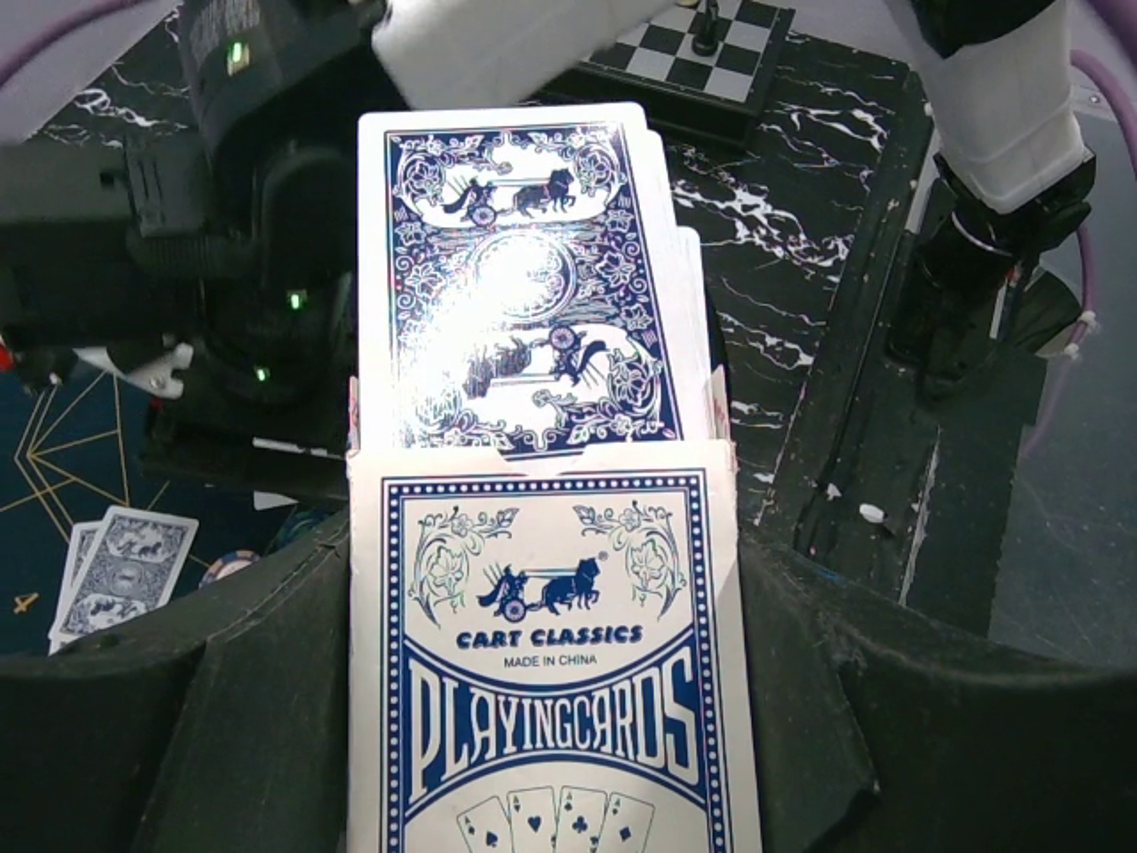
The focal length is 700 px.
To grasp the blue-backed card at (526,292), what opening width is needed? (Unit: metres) 0.065
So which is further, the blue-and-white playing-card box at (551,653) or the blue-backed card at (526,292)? blue-backed card
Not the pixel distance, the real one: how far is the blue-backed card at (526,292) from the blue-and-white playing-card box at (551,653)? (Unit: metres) 0.068
